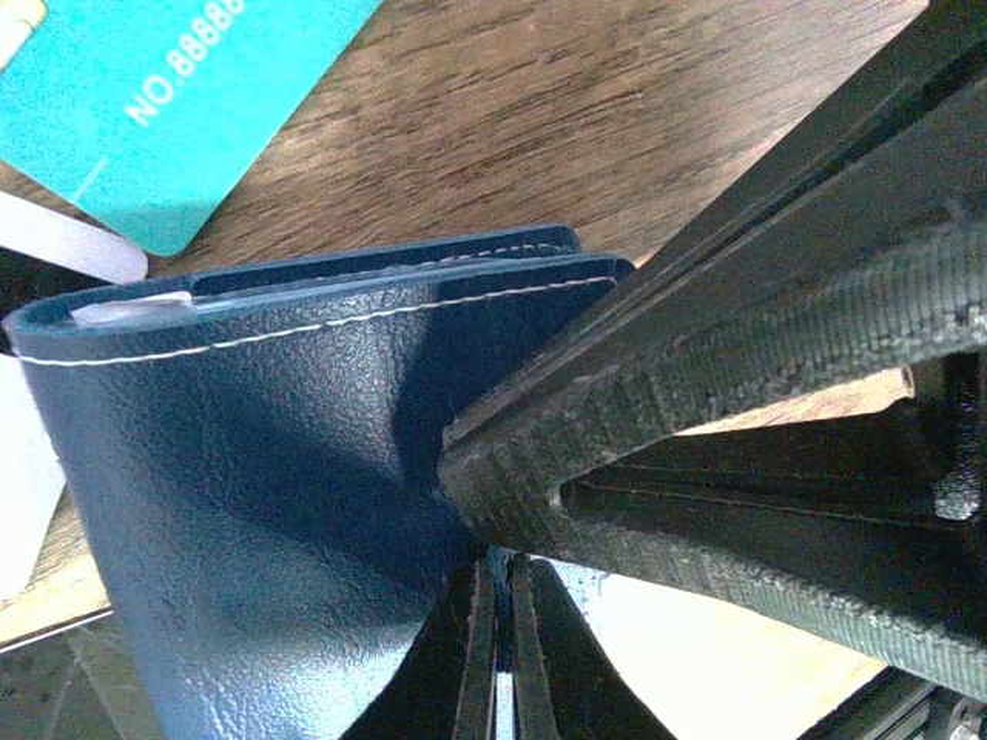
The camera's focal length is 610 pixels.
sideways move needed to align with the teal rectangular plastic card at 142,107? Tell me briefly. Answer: 3.6 cm to the left.
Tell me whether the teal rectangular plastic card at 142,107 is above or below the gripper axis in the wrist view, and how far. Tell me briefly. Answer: Target offset 7.1 cm up.
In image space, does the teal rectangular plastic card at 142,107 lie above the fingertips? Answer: Yes.
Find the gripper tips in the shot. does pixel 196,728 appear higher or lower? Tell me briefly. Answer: Pixel 196,728 is lower in the shot.
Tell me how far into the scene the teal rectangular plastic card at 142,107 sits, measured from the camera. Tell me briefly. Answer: Maybe 5.9 cm.
